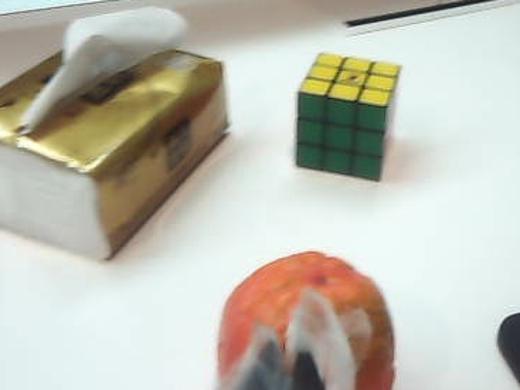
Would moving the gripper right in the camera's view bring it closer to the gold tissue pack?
No

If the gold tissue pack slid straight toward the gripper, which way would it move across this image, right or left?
Right

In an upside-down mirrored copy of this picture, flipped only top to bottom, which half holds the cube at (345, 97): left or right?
Right

